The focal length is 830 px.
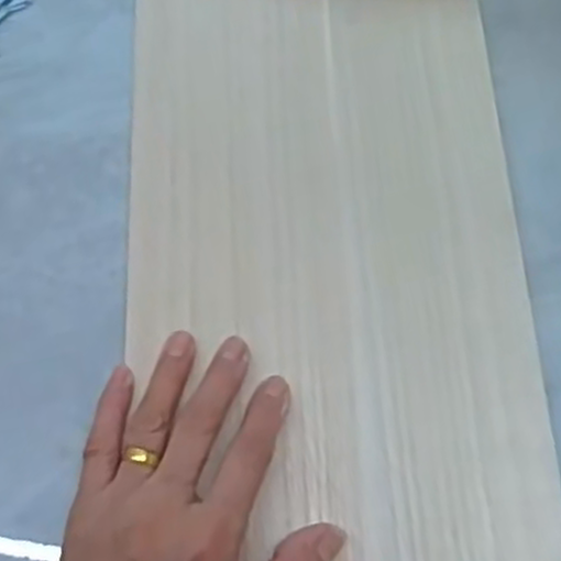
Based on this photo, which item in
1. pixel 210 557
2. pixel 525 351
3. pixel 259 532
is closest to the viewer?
pixel 210 557

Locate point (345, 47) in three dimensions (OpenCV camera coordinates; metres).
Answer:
(0.035, -0.129, 0.467)

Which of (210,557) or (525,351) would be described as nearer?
(210,557)

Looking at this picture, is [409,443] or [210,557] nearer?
[210,557]

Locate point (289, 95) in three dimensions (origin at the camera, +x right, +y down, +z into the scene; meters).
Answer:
(0.004, -0.100, 0.451)

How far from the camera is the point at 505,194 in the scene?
449 mm

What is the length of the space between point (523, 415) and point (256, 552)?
139 mm

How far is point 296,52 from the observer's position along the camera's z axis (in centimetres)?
46.1

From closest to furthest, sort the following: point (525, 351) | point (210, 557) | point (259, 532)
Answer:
point (210, 557)
point (259, 532)
point (525, 351)

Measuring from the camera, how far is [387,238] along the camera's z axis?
1.407 feet

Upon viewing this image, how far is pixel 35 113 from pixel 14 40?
0.050 metres

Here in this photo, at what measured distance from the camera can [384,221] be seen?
0.432 meters

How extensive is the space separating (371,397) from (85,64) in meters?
0.228

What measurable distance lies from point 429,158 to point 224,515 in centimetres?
21.6

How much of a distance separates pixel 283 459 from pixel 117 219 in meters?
0.141

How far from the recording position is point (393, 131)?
0.451 m

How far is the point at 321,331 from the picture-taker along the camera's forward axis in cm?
40.7

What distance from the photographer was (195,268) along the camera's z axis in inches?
15.98

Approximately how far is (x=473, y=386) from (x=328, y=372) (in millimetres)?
67

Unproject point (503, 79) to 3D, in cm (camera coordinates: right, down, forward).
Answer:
(12.0, -11.1, 48.0)

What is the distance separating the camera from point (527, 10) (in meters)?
0.502

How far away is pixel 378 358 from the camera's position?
1.342ft

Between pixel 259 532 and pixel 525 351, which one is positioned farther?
pixel 525 351
